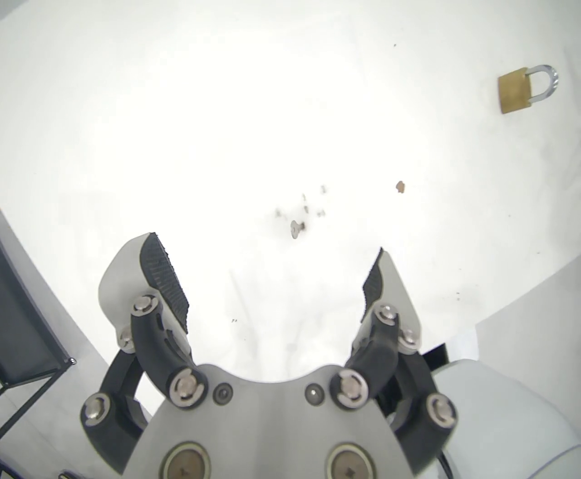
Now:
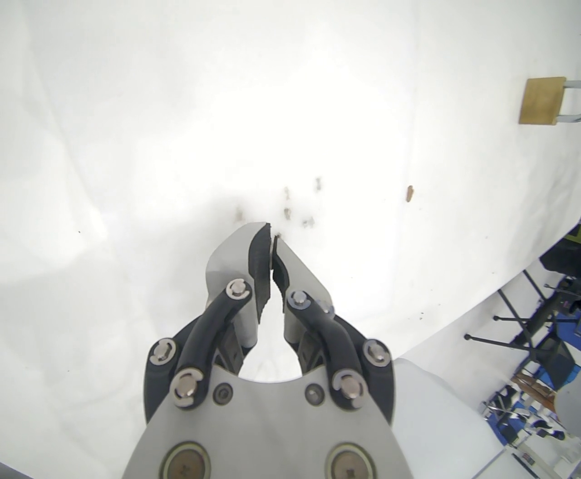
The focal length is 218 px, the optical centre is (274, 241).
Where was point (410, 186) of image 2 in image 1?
[400, 181]
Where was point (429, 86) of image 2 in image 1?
[393, 114]
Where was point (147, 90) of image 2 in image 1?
[227, 158]
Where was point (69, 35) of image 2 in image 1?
[193, 140]
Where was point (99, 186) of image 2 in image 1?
[208, 205]
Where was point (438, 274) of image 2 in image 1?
[462, 254]
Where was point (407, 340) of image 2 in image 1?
[450, 321]
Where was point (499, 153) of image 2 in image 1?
[488, 141]
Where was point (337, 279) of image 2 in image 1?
[354, 256]
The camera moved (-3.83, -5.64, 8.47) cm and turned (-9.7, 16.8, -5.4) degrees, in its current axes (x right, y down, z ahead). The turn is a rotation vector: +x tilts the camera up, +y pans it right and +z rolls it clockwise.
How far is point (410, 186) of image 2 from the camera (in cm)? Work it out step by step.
Same point in image 1: (400, 181)
Lens distortion: small
With the camera's turn undone = (400, 181) rotated by (9.7, -16.8, 5.4) degrees = (336, 158)
Parallax in x = 336 - 410 = -74 px
Pixels from centre = 336 - 274 = 62 px
Depth = (focal length * move right - pixels from centre * move ahead) / parallax = (218 * (-3.83) - 62 * 8.47) / (-74) = (-834.94 - 525.14) / (-74) = -1360.08 / (-74) = 18.4 cm
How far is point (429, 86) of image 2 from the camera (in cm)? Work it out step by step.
Same point in image 1: (393, 114)
Lens distortion: too large to triangulate
Depth by eye ~ 15.1 cm
